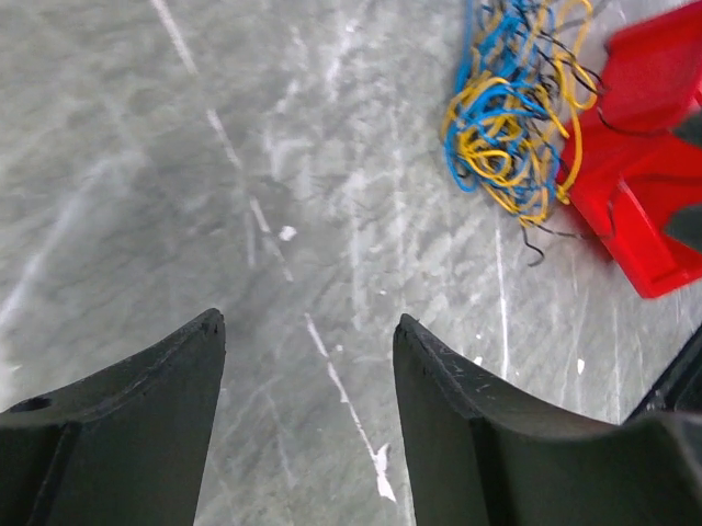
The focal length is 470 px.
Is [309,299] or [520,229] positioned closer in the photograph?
[309,299]

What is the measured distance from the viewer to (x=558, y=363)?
0.33 metres

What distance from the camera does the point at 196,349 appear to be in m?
0.11

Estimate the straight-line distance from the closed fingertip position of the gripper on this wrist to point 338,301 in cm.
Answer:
7.9

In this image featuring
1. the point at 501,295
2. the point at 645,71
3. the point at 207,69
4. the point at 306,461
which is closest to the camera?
the point at 207,69

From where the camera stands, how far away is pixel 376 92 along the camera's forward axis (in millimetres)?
239

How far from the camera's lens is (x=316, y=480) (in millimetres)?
221

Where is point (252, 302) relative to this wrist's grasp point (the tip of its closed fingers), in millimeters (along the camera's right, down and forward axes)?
(-29, -1, 54)

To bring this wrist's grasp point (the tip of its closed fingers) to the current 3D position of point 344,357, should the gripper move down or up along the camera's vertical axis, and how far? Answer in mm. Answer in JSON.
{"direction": "down", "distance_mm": 28}

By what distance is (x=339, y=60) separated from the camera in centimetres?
22.7

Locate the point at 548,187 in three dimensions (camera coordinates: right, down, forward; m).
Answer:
(0.124, -0.047, 0.302)

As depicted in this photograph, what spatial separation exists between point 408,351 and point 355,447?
135 millimetres

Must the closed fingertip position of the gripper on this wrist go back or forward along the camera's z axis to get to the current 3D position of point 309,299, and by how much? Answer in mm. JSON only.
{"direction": "forward", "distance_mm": 70}

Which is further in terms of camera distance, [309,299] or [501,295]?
[501,295]

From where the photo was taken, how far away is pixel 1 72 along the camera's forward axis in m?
0.15

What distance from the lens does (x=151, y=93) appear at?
17.9 centimetres

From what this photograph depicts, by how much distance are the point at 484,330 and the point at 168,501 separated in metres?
0.22

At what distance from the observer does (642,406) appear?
39.4 centimetres

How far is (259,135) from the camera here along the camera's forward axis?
0.669 feet

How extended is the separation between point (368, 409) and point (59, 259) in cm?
15.4

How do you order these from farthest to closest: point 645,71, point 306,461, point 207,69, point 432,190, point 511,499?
1. point 645,71
2. point 432,190
3. point 306,461
4. point 207,69
5. point 511,499

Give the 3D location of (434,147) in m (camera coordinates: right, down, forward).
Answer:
(0.046, -0.063, 0.261)

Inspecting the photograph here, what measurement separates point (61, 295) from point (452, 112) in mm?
210

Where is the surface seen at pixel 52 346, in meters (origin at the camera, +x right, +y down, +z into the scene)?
(-0.106, 0.030, 0.161)

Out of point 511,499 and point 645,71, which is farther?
point 645,71

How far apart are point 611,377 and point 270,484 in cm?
27.9

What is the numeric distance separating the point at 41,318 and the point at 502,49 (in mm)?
264
